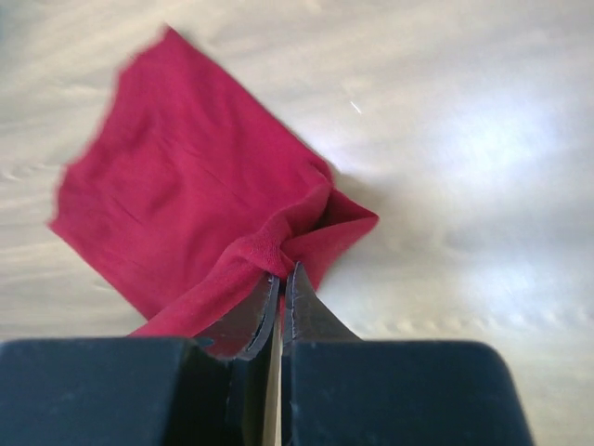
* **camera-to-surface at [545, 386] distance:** 0.284 m.
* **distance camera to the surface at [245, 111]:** 0.329 m.
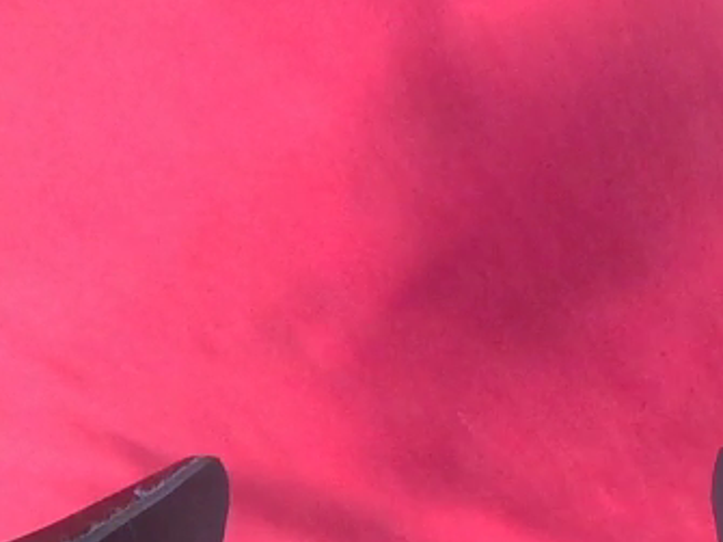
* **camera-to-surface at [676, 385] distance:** 0.171 m.
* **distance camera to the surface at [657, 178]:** 0.162 m.
